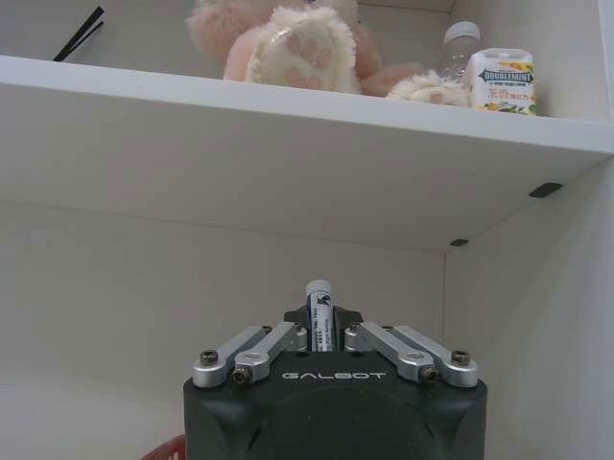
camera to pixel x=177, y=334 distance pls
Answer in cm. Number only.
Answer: 38.8
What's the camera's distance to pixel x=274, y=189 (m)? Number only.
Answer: 0.295
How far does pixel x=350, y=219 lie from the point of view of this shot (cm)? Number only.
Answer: 34.1
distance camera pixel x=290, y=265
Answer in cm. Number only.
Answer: 40.8
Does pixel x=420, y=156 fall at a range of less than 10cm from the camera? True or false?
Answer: false
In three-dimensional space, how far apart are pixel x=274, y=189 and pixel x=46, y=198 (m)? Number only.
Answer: 0.272
